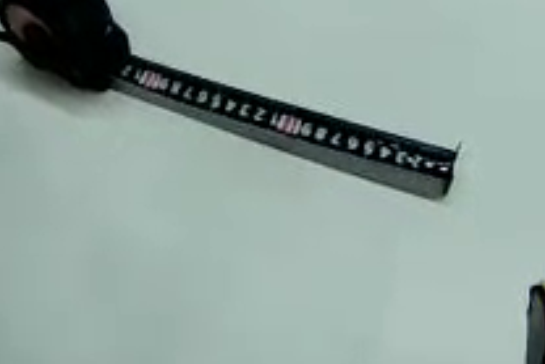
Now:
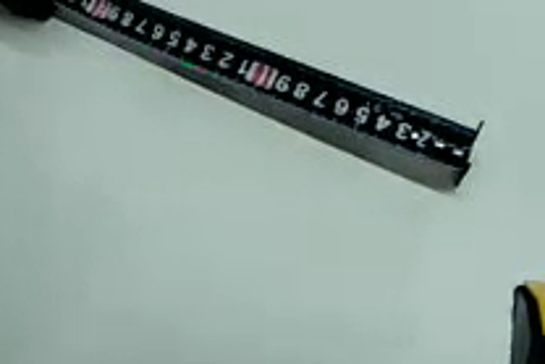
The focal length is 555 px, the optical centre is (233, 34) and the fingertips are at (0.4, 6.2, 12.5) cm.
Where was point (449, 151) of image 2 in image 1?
[437, 168]
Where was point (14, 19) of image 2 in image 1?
[74, 91]
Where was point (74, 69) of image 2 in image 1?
[127, 130]
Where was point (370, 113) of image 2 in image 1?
[375, 146]
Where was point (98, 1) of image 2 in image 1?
[149, 74]
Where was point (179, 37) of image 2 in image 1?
[220, 100]
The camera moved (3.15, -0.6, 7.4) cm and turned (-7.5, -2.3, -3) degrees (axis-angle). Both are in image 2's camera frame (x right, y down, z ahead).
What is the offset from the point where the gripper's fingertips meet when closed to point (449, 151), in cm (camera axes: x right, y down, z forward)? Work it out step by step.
In image 1: (437, 168)
Lens distortion: too large to triangulate
Depth by eye ≈ 22.3 cm
Right of the camera ≈ 9.3 cm
Down from the camera ≈ 5.0 cm
Offset = (right, down, depth) - fingertips = (9.3, 5.0, 22.3) - (0.4, 6.2, 12.5) = (8.9, -1.2, 9.8) cm
Would the fingertips close on that exact spot? no
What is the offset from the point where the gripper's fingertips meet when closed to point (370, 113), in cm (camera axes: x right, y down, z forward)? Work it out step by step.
In image 1: (375, 146)
Lens distortion: too large to triangulate
Depth by eye ≈ 24.0 cm
Right of the camera ≈ 6.1 cm
Down from the camera ≈ 3.5 cm
Offset = (right, down, depth) - fingertips = (6.1, 3.5, 24.0) - (0.4, 6.2, 12.5) = (5.7, -2.7, 11.5) cm
Would the fingertips close on that exact spot? no
